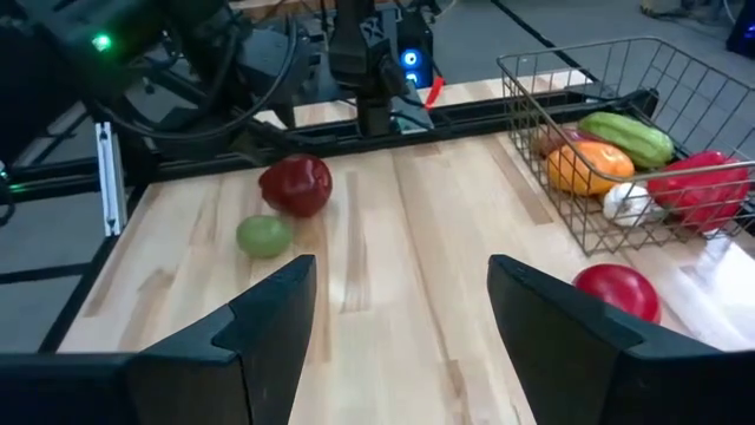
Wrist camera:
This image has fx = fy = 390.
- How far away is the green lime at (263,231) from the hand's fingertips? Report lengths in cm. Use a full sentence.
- The green lime at (263,231) lies roughly 33.9 centimetres from the fingertips.
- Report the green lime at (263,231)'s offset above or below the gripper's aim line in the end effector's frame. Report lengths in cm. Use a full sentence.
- In the gripper's own frame, the vertical correction needed to align with the green lime at (263,231) is 11.6 centimetres down.
